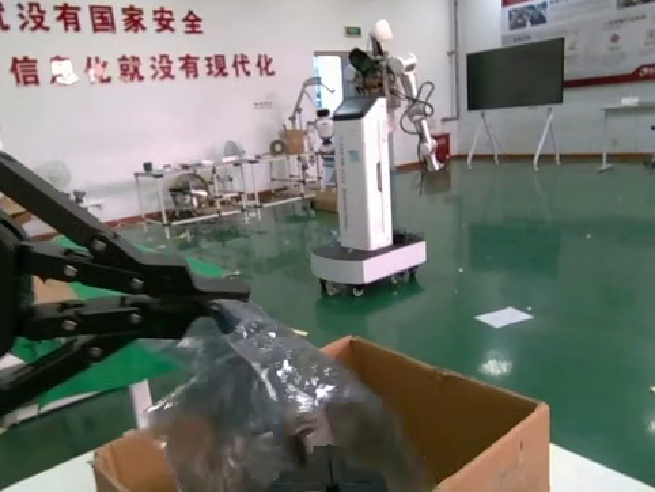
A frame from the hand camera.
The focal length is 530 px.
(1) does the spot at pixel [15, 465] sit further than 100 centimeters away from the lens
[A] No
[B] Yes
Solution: B
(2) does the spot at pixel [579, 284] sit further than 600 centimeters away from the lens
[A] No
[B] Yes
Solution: A
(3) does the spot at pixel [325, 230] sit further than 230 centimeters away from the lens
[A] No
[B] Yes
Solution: B
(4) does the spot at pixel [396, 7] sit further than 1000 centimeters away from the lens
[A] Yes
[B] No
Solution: B
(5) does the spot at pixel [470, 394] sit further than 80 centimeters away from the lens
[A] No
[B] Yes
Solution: A
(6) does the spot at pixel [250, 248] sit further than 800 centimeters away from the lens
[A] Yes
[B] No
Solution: B
